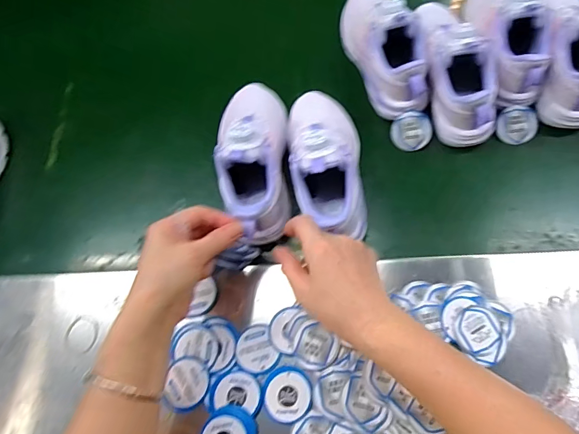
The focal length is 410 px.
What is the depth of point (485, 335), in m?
0.416
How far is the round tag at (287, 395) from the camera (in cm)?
40.5
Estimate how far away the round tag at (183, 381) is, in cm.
41.1
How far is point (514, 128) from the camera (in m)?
0.522
